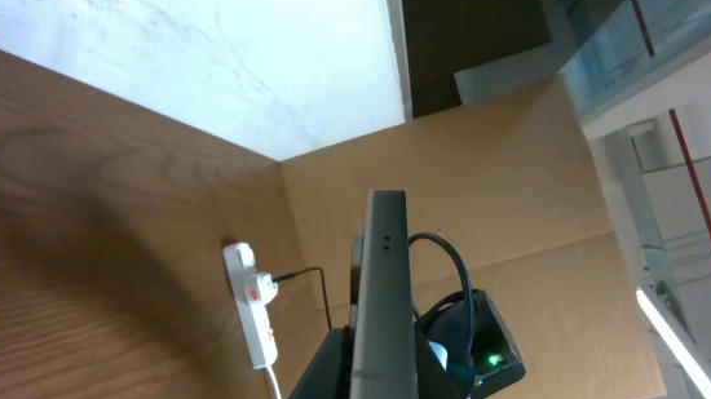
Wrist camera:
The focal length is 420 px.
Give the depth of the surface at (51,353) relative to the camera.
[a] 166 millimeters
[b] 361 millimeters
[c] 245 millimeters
[b] 361 millimeters
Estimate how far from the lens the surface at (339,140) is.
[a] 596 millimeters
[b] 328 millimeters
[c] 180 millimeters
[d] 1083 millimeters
[d] 1083 millimeters
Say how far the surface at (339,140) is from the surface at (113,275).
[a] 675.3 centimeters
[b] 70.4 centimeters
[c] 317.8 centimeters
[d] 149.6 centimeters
[b] 70.4 centimeters
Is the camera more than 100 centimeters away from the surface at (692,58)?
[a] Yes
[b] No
[a] Yes
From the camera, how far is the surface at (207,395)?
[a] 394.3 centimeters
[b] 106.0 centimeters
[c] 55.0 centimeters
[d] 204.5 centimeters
[c] 55.0 centimeters
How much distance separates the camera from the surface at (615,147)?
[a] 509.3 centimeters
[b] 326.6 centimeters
[b] 326.6 centimeters
